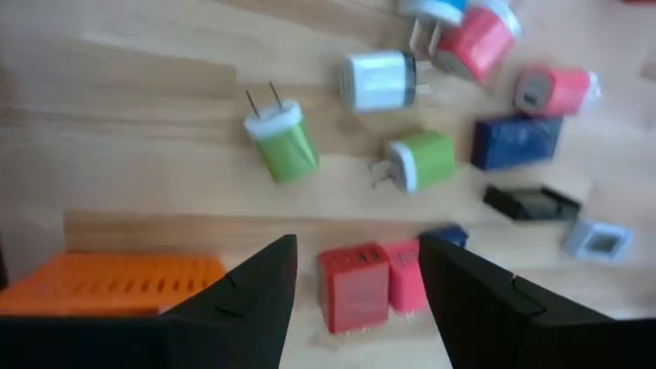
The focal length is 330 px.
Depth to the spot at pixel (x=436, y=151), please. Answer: It's about 194 mm away.
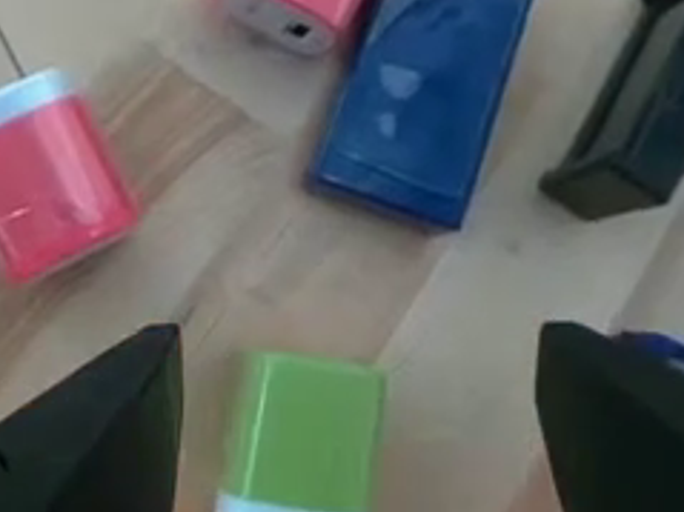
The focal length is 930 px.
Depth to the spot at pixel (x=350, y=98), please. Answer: It's about 193 mm away.
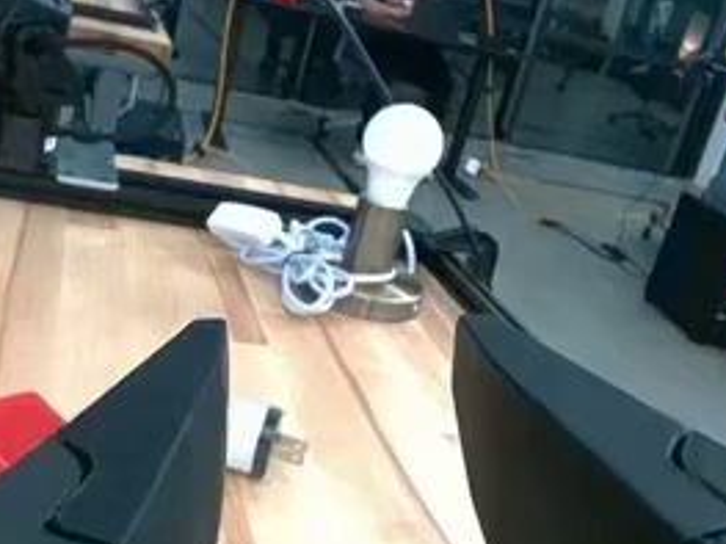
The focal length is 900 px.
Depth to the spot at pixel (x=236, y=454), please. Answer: It's about 437 mm away.
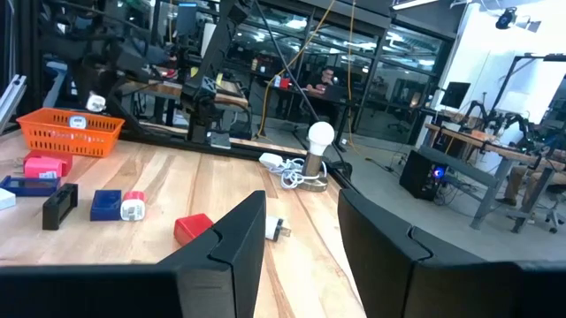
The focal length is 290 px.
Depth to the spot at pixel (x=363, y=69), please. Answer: It's about 4059 mm away.
